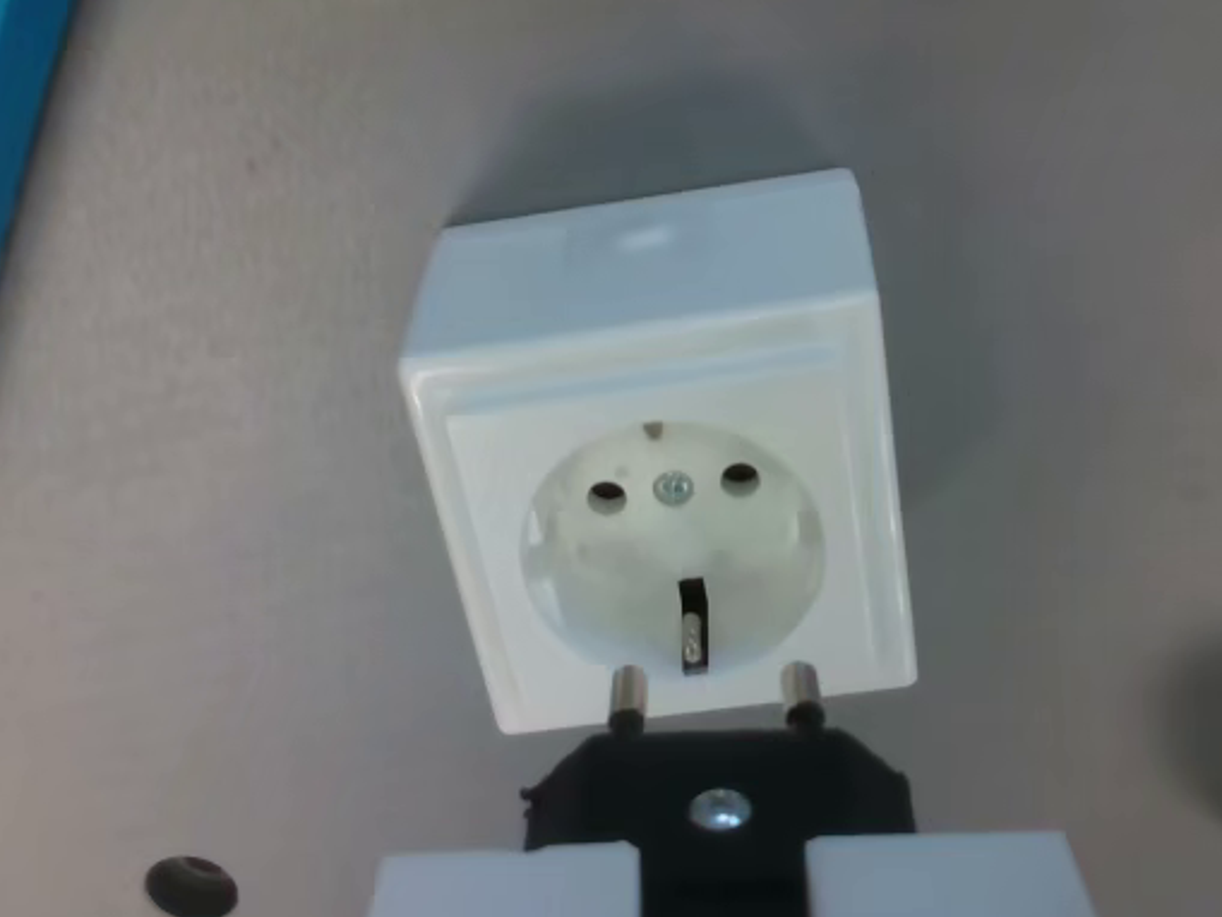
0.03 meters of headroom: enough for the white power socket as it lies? no
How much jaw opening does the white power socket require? 0.059 meters
